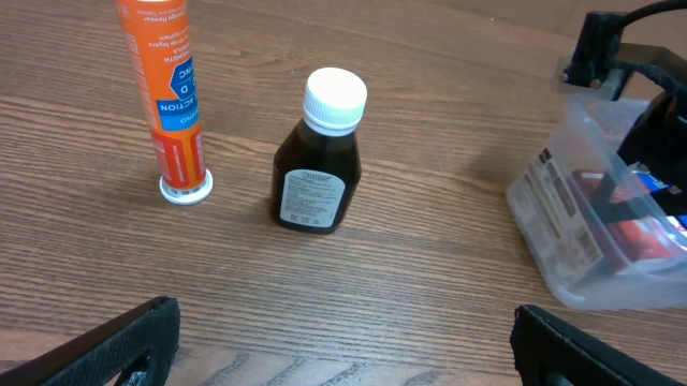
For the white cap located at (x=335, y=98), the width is three centimetres.
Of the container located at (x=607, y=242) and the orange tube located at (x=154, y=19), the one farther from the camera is the container.
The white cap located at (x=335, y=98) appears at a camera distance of sixteen centimetres.
